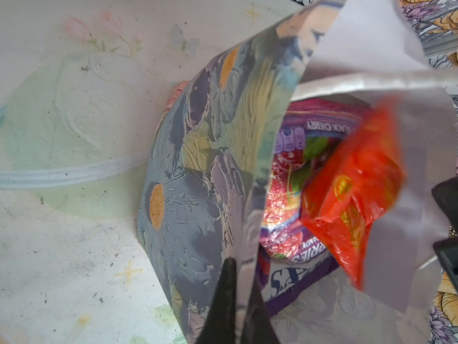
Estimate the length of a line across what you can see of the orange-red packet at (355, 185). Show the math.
Actual size ~ 5.8 cm
Edge pixels: (319, 171), (395, 201)
Size in the image = sqrt((395 - 319)**2 + (201 - 171)**2) = 82 px
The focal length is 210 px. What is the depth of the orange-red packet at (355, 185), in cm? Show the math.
Distance from the camera = focal length * actual size / size in the image = 210 * 5.8 / 82 = 14.9 cm
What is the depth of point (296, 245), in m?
0.162
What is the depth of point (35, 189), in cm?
22.0
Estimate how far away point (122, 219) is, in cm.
26.5
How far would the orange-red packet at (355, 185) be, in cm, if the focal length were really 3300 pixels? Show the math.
Distance from the camera = focal length * actual size / size in the image = 3300 * 5.8 / 82 = 233.4 cm
